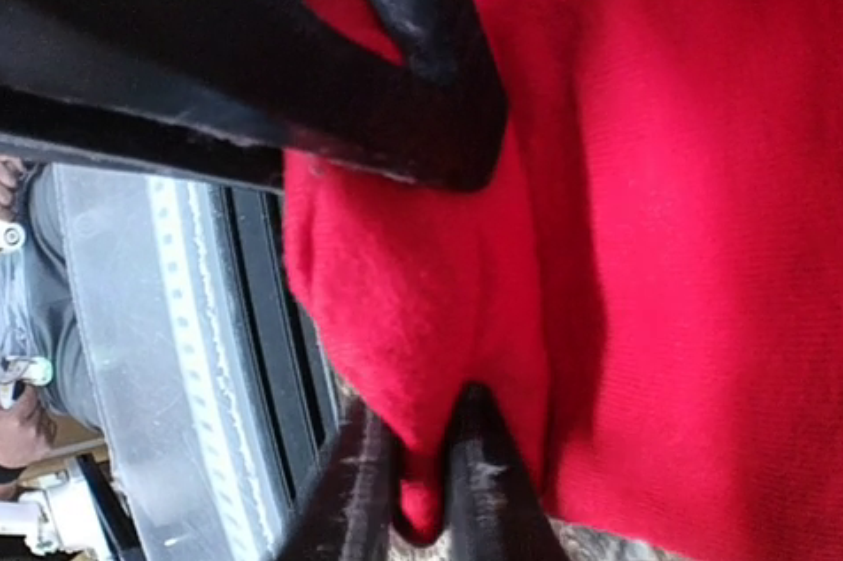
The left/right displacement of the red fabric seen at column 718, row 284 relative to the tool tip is 3 centimetres to the right.
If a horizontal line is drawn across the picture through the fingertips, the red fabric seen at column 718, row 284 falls above it.
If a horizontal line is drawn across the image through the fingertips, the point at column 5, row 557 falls below it.
